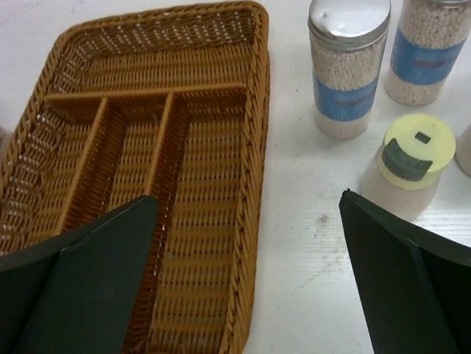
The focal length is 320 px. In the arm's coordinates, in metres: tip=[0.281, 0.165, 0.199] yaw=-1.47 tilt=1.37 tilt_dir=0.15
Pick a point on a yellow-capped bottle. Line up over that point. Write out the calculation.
Yellow-capped bottle: at (409, 164)
Where the gripper would land: (295, 266)
Offset right in the picture ~ 0.092 m
Offset up in the picture ~ 0.045 m
Picture right, in the arm's axes = (cos(yaw), sin(yaw)) = (cos(-1.47), sin(-1.47)) = (0.101, -0.995)
Picture up, in the arm's axes = (-sin(yaw), cos(yaw)) = (0.995, 0.101)
Move = offset right * picture right + offset up * picture up = 0.092 * (0.101, -0.995) + 0.045 * (0.995, 0.101) = (0.054, -0.087) m
Target = tip + move = (0.281, 0.165) + (0.054, -0.087) = (0.335, 0.078) m
Distance to move = sqrt(0.054**2 + (-0.087)**2) = 0.102 m
Already lined up (within 0.02 m)? 0.102 >= 0.02, so no
